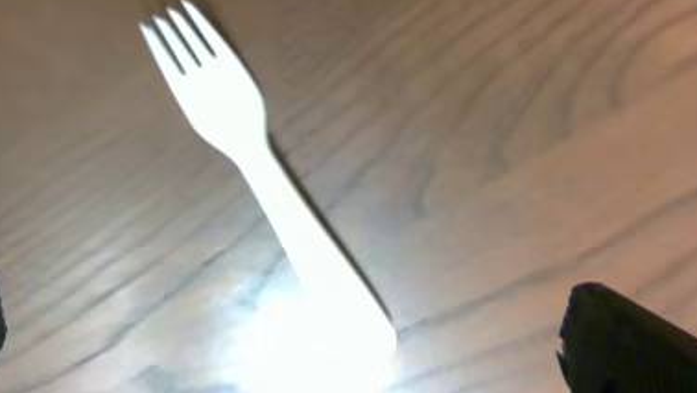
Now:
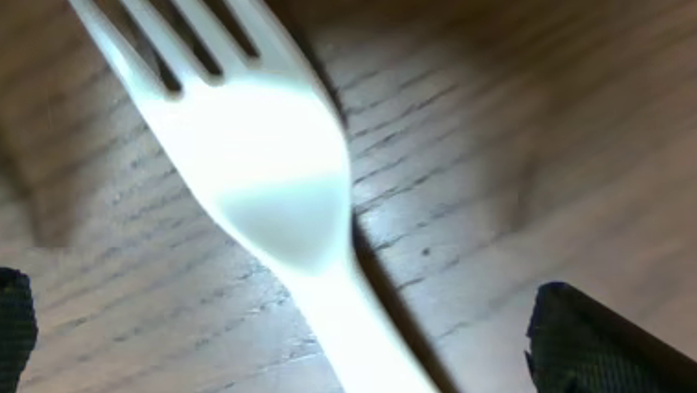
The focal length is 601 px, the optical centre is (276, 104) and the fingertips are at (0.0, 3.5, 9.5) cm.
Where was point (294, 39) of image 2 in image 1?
[231, 48]
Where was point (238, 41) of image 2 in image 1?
[208, 49]
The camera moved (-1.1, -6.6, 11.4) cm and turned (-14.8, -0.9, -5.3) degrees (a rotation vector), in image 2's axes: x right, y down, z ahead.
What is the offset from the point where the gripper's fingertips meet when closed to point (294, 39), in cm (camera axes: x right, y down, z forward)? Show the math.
In image 1: (231, 48)
Lens distortion: small
Corrected for the turn = (231, 48) rotated by (14.8, 0.9, 5.3) degrees = (251, -120)
Disparity in y = -120 - 39 = -159 px
Pixels from centre = -120 - 104 = -224 px
Depth = (focal length × move down - pixels from centre × move ahead) / disparity = (601 × (-6.6) - (-224) × 11.4) / (-159) = (-3966.6 - (-2553.6)) / (-159) = -1413 / (-159) = 8.9 cm
Right of the camera = (x - centre x) × depth / focal length = (294 - 276) × 8.9 / 601 = 0.3 cm
Down from the camera = (y - centre y) × depth / focal length = (39 - 104) × 8.9 / 601 = -1.0 cm
From the fingertips = (right, down, depth) - fingertips = (0.3, -1.0, 8.9) - (0.0, 3.5, 9.5) = (0.3, -4.5, -0.6) cm
Between the fingers? no
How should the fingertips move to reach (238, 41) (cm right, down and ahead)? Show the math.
In image 1: (208, 49)
Lens distortion: small
Corrected for the turn = (208, 49) rotated by (14.8, 0.9, 5.3) degrees = (227, -121)
Disparity in y = -121 - 41 = -162 px
Pixels from centre = -121 - 104 = -225 px
Depth = (focal length × move down - pixels from centre × move ahead) / disparity = (601 × (-6.6) - (-225) × 11.4) / (-162) = (-3966.6 - (-2565)) / (-162) = -1401.6 / (-162) = 8.7 cm
Right of the camera = (x - centre x) × depth / focal length = (238 - 276) × 8.7 / 601 = -0.6 cm
Down from the camera = (y - centre y) × depth / focal length = (41 - 104) × 8.7 / 601 = -0.9 cm
From the fingertips = (right, down, depth) - fingertips = (-0.6, -0.9, 8.7) - (0.0, 3.5, 9.5) = (-0.6, -4.4, -0.8) cm
Between the fingers? no
